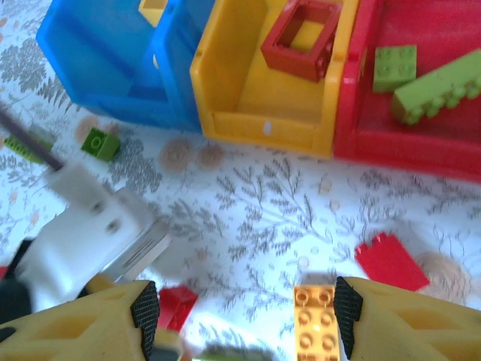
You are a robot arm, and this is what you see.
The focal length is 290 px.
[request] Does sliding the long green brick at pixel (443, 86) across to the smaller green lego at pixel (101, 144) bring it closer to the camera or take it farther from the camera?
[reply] farther
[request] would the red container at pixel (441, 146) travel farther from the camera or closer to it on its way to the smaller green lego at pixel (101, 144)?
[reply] farther
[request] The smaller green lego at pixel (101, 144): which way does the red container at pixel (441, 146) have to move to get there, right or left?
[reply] left
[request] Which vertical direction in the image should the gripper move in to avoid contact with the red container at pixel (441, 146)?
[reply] down
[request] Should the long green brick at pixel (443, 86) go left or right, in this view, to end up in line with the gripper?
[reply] left
